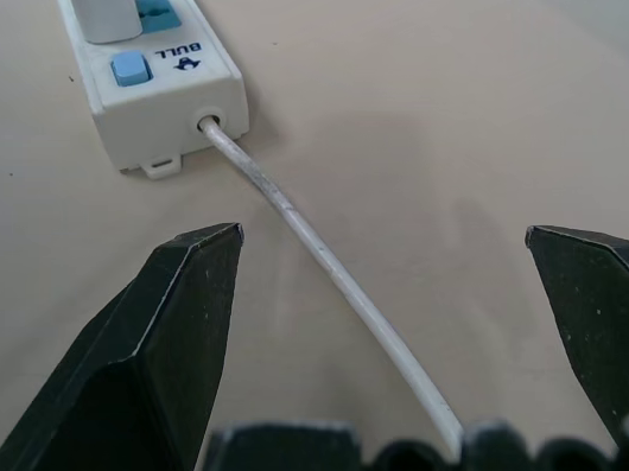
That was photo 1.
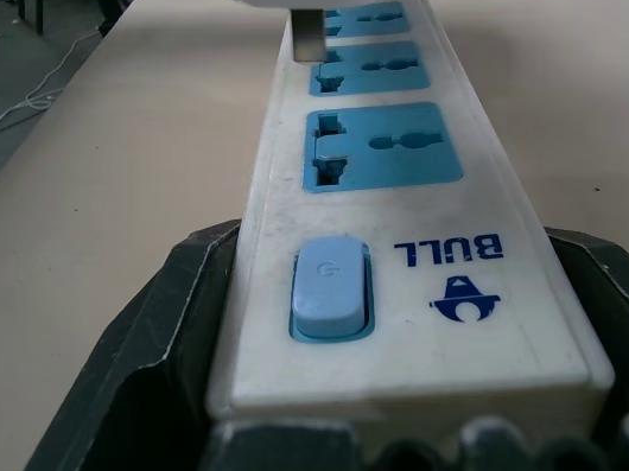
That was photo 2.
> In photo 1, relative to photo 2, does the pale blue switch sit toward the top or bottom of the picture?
Top
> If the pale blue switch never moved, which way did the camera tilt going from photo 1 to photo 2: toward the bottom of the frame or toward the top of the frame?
Toward the top of the frame
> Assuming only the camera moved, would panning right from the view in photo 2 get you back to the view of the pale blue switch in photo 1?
Yes
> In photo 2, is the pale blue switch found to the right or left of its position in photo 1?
Right
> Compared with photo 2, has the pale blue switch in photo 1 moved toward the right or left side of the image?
Left
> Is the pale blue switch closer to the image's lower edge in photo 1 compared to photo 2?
No
